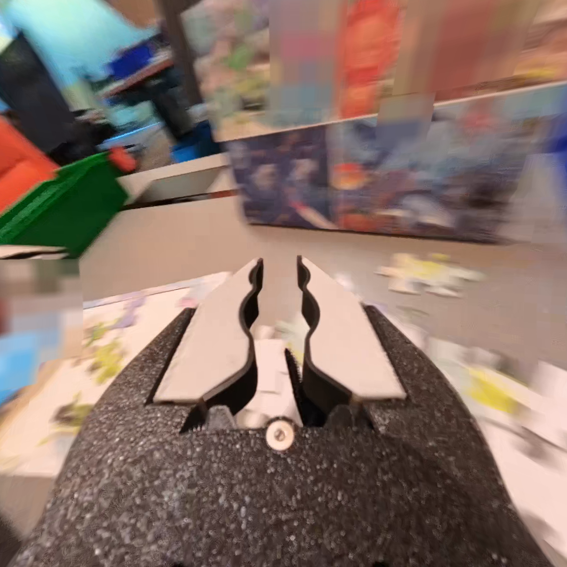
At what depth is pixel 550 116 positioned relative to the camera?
15.4cm

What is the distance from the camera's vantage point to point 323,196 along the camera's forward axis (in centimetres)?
27.0

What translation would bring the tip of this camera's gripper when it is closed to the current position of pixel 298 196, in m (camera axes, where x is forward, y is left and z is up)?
(0.134, -0.018, 0.090)

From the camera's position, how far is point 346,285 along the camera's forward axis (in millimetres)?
241

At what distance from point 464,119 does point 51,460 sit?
47.8 centimetres

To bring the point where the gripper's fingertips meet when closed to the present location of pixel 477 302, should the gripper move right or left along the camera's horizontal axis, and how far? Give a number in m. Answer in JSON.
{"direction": "right", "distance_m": 0.156}

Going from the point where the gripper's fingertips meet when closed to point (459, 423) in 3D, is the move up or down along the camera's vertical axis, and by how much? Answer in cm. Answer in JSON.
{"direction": "down", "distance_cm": 4.9}

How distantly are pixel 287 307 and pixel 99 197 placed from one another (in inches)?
21.50

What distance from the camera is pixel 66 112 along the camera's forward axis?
0.941 m

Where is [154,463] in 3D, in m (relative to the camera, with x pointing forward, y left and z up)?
(0.047, 0.026, -0.036)

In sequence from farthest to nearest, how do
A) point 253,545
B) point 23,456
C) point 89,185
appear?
1. point 89,185
2. point 23,456
3. point 253,545

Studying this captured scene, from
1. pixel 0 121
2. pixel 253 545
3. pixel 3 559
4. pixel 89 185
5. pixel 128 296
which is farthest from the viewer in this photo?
pixel 0 121

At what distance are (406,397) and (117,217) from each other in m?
0.672

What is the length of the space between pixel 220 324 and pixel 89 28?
5.433 metres

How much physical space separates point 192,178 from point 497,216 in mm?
543

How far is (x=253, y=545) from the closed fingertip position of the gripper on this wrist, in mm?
128

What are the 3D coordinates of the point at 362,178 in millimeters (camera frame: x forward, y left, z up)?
(237, -79, 105)

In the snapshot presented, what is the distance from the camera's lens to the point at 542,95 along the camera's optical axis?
0.150m

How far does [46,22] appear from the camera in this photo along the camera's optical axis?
3.287m

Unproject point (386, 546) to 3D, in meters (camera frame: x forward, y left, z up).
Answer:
(0.038, -0.016, -0.042)

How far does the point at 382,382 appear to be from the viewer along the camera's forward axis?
66 mm

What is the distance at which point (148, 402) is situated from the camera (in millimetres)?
62

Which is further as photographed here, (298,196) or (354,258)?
(298,196)

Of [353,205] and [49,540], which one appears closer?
[49,540]

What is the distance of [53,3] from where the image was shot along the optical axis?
3.142 m

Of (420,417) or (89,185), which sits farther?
(89,185)

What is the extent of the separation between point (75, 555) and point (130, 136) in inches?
204.11
